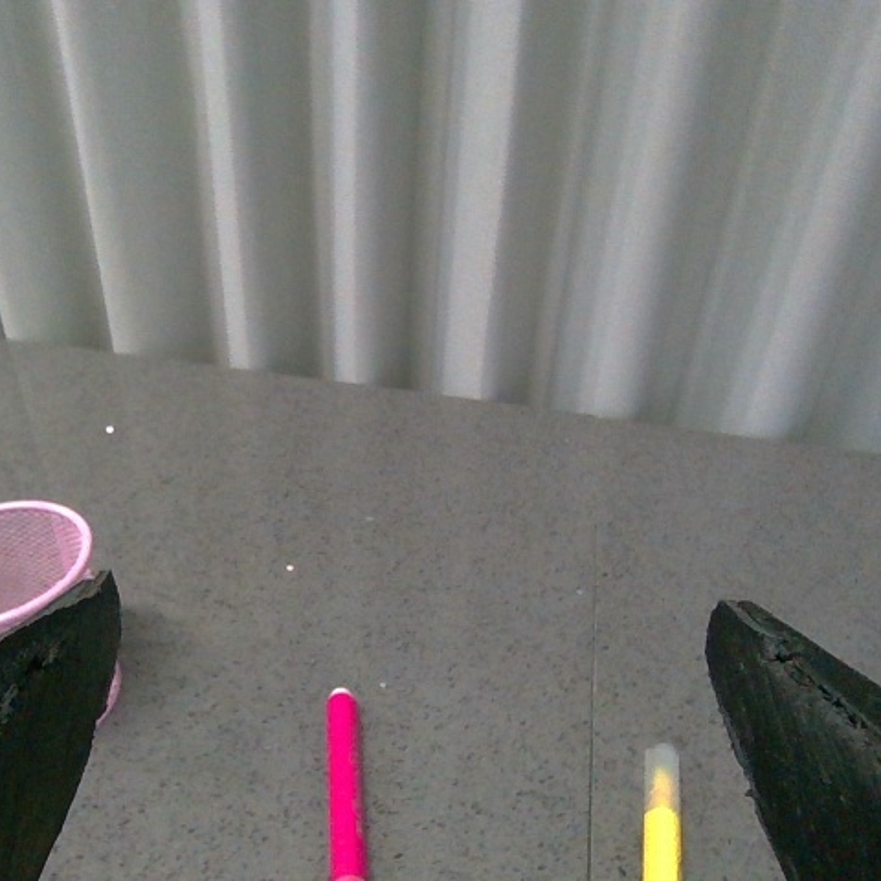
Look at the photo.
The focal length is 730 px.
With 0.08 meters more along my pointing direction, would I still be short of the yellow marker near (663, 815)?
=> Yep
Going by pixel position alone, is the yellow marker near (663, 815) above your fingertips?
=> Nope
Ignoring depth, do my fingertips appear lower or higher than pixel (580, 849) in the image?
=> Higher
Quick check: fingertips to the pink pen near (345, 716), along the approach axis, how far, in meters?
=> Around 0.176 meters
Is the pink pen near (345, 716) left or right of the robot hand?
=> Left
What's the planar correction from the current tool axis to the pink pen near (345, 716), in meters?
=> 0.014 meters left and 0.233 meters down
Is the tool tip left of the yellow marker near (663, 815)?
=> Yep
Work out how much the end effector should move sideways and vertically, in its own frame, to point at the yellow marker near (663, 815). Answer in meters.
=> 0.128 meters right and 0.233 meters down
